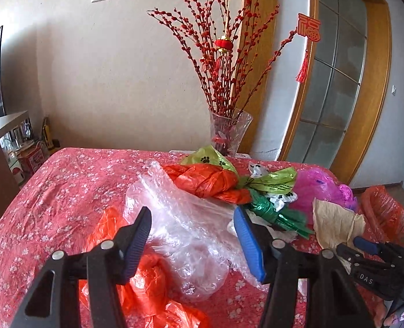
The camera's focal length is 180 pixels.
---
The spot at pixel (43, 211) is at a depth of 17.9 cm.
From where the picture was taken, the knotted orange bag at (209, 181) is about 21.8 cm away.
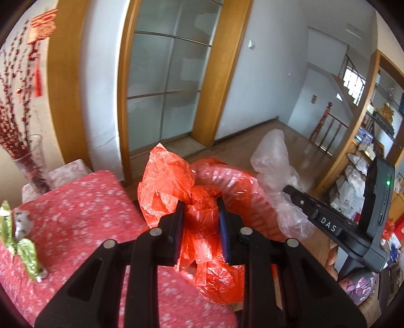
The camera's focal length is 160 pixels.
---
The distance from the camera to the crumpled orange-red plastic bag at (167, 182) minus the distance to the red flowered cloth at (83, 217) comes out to -8.1 cm.
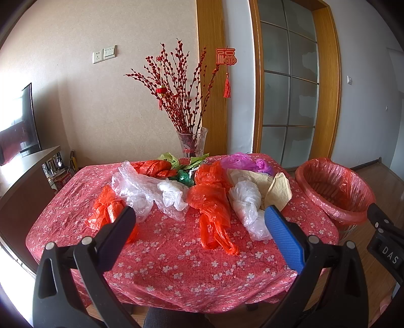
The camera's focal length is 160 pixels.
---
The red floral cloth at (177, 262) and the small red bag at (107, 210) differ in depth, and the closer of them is the red floral cloth.
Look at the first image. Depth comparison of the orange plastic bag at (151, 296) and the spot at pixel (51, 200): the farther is the spot at pixel (51, 200).
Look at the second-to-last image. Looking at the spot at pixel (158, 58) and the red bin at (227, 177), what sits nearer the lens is the red bin at (227, 177).
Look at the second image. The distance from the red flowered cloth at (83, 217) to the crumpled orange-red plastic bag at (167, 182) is 21.1 cm.
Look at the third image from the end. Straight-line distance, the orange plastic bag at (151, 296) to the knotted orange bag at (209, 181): 14.7 cm.
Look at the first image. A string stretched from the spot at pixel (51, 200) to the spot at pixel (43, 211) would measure 2.5 cm.
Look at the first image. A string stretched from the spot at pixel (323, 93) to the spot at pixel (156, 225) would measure 152.9 cm.
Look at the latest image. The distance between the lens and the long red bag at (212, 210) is 23.2 cm.
